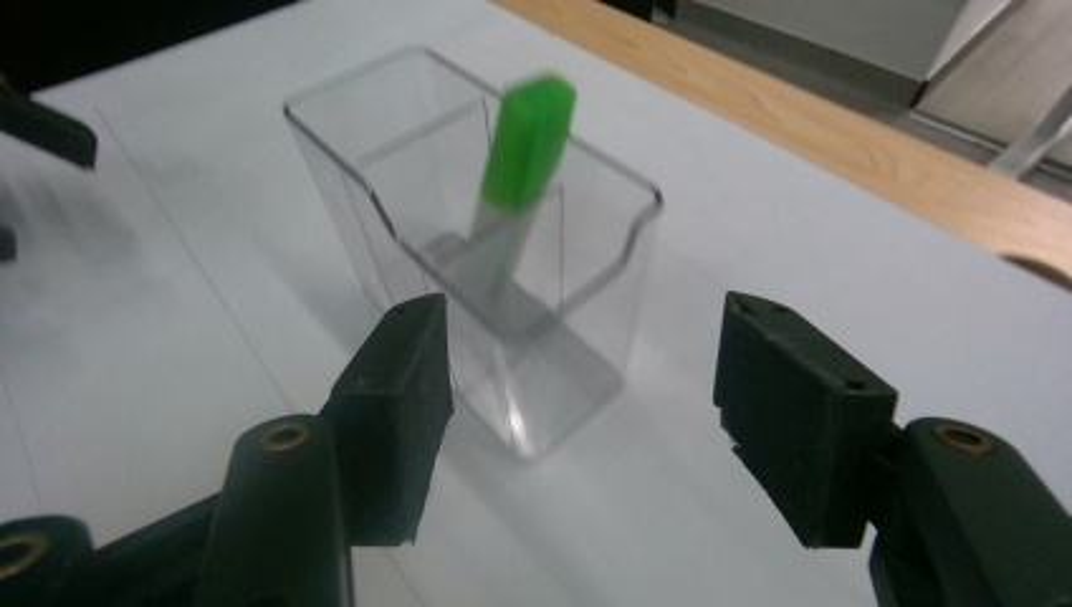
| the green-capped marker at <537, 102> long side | 4.2 cm. |
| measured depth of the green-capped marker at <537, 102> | 15.7 cm. |
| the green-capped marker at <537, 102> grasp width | 2.2 cm. |
